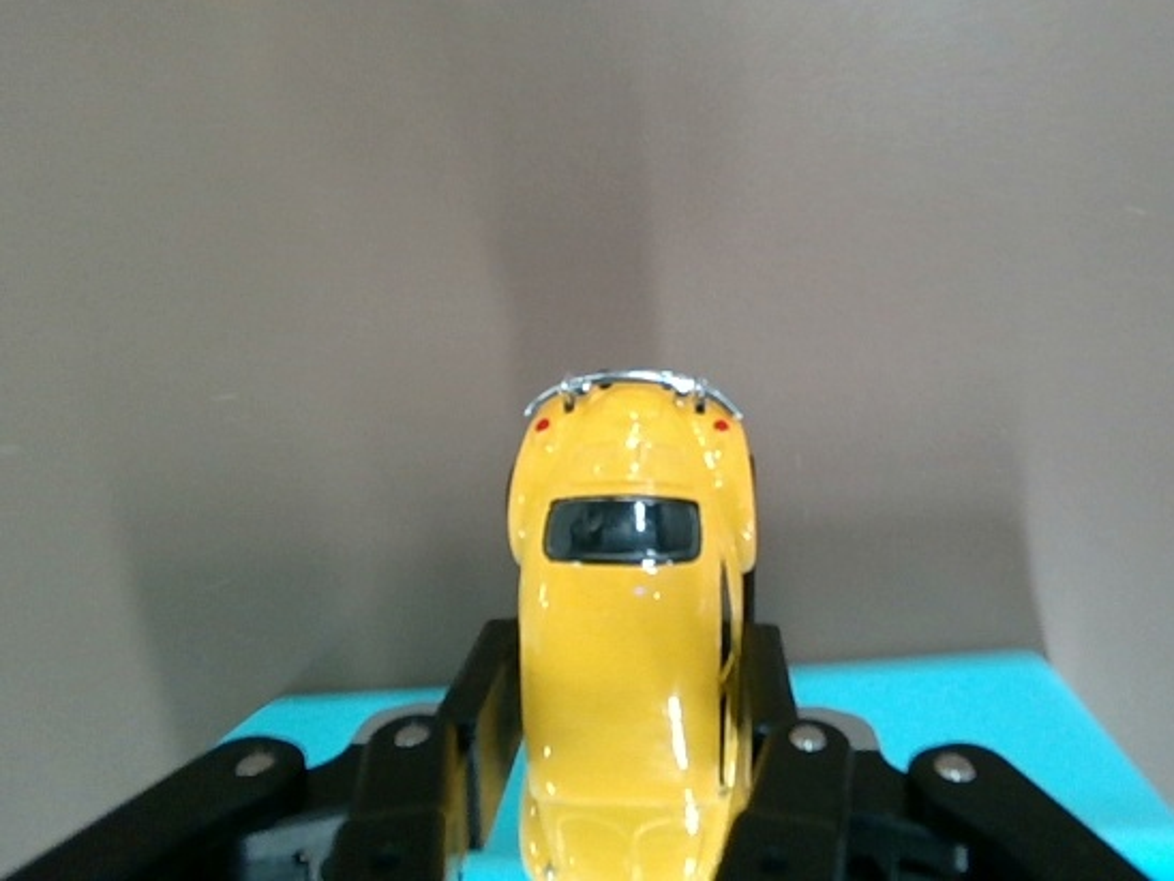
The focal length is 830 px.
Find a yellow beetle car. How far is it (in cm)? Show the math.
Pixel: (630, 483)
Endpoints: (519, 625), (742, 625)
Size in pixels = 742 − 519 = 223 px
Actual size ≈ 3.9 cm
Depth = focal length × actual size / size in pixels = 830 × 3.9 / 223 = 14.5 cm
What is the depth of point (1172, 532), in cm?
28.4
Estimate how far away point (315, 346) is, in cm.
29.3
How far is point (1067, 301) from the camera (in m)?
0.271
